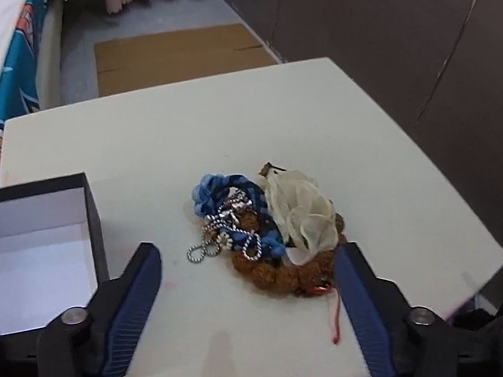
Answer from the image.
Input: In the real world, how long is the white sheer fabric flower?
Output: Best guess, 6.7 cm.
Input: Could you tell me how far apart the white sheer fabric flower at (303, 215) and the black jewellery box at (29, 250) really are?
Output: About 21.8 cm apart.
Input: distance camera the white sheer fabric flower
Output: Roughly 24.7 cm from the viewpoint.
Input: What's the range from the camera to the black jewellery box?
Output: 22.5 cm, roughly.
